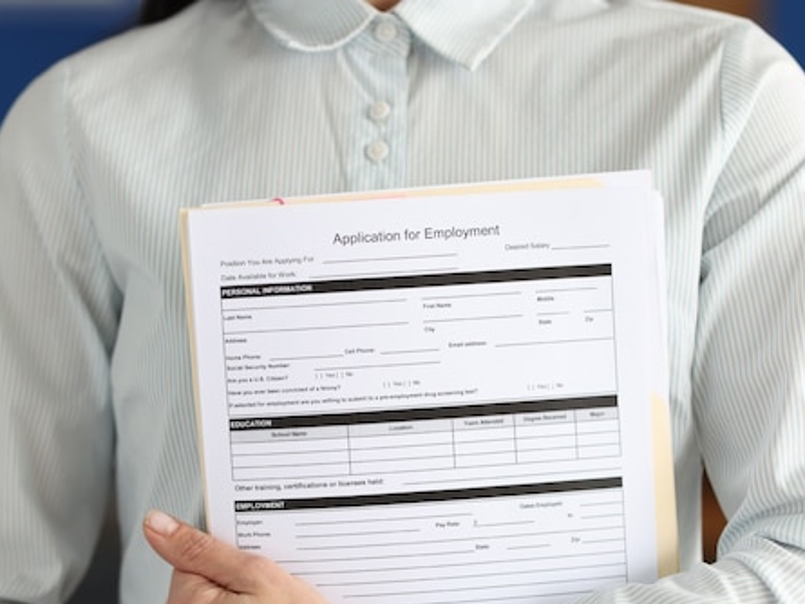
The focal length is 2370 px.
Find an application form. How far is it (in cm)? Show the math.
Pixel: (436, 395)
Edges: (190, 344), (664, 438)
Size in pixels = sqrt((664 - 190)**2 + (438 - 344)**2) = 483 px
True size ~ 21.8 cm
Distance from the camera = focal length * true size / size in pixels = 2370 * 21.8 / 483 = 107.0 cm
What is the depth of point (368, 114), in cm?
112.9
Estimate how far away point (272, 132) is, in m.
1.137
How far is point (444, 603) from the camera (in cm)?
107.7
